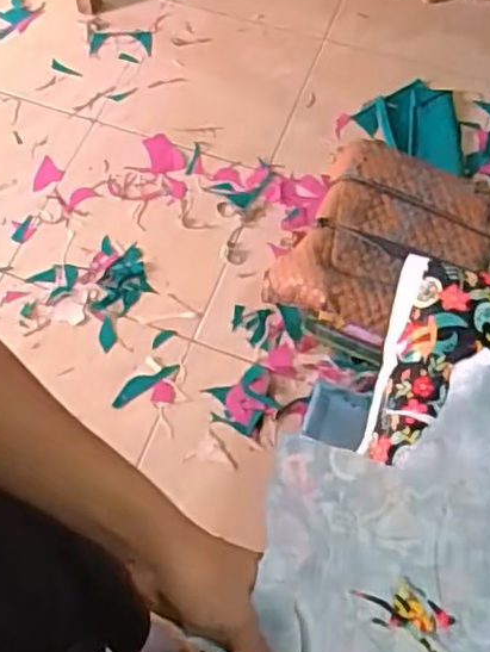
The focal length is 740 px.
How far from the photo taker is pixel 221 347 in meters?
1.375

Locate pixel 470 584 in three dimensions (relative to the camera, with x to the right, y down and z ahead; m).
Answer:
(0.150, 0.170, 0.528)

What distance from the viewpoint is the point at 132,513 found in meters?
0.437

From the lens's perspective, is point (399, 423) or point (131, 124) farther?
point (131, 124)

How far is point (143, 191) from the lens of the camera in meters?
1.526

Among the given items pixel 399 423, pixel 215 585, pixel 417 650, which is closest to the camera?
pixel 215 585

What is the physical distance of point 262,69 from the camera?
5.547 feet

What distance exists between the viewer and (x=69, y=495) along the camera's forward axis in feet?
1.417

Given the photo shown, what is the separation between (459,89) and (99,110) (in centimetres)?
83.7

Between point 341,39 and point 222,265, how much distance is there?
2.183 ft

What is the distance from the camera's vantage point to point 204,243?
1.462 m

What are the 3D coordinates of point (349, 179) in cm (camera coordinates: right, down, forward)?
(17.2, -24.2, 119.6)

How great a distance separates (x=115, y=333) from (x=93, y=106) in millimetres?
564

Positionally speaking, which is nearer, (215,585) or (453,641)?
(215,585)

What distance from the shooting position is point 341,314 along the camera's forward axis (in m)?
1.122

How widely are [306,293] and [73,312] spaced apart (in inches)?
20.02

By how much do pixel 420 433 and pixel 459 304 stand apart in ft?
0.371

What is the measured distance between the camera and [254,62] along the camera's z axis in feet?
5.592

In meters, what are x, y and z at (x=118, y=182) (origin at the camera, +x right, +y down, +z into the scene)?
(-0.271, -0.306, 1.535)

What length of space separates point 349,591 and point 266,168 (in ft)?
3.704

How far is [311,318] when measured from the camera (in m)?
1.325

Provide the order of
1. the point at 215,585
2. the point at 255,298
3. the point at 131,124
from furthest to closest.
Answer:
the point at 131,124 > the point at 255,298 > the point at 215,585
